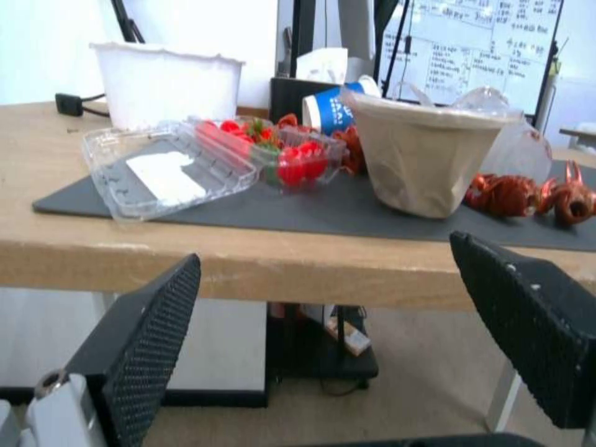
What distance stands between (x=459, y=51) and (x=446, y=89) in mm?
236

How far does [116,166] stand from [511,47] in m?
3.12

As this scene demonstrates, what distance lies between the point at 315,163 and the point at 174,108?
23.8 cm

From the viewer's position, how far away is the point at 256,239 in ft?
0.60

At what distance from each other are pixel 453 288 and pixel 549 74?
332.8 cm

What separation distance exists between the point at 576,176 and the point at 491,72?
277.4 cm

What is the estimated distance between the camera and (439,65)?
246.4cm

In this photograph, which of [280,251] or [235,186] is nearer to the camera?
[280,251]

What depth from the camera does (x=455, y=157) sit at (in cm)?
20.1

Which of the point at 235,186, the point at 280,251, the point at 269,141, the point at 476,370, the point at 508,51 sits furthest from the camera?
the point at 508,51

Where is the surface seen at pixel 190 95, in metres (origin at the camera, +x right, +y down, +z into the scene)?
(-0.148, -0.135, 0.405)

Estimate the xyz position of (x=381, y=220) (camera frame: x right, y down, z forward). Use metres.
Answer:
(0.061, -0.005, 0.227)

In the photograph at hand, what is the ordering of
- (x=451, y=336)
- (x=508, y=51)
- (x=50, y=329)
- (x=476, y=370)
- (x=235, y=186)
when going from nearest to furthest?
(x=235, y=186)
(x=50, y=329)
(x=476, y=370)
(x=451, y=336)
(x=508, y=51)

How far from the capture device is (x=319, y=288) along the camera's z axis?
0.17m

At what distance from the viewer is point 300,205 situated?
0.24 metres

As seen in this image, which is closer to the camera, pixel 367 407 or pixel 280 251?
pixel 280 251

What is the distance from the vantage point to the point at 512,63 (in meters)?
2.51

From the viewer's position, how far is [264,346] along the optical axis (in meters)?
0.96

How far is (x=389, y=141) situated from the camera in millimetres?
209

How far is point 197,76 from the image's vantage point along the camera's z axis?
0.40 meters

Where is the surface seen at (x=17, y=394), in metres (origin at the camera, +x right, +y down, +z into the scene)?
(-0.887, 0.388, 0.936)

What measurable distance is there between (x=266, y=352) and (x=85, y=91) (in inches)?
29.78

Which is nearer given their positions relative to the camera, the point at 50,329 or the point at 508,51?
the point at 50,329
